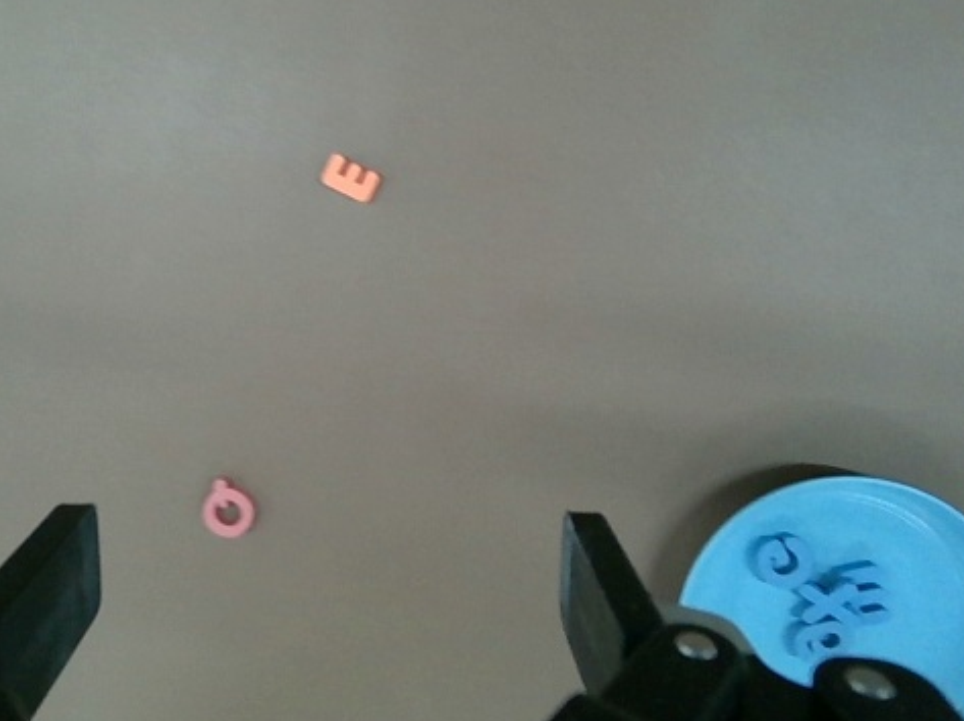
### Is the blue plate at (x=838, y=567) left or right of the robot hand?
right

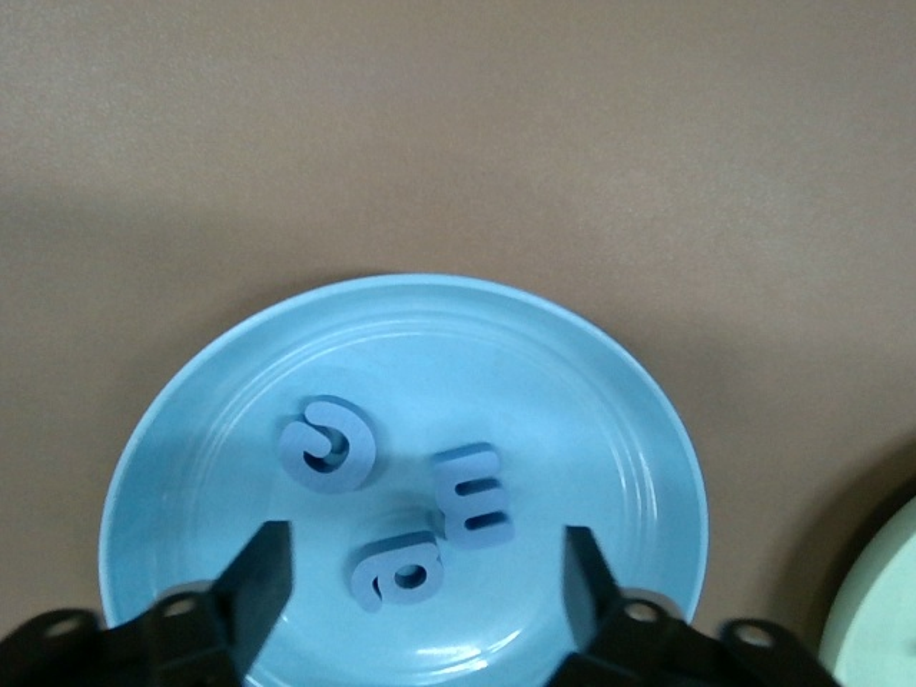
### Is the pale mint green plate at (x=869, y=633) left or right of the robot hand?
right

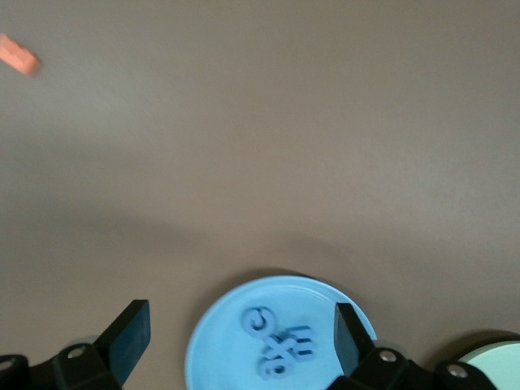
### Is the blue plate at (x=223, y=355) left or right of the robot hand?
left

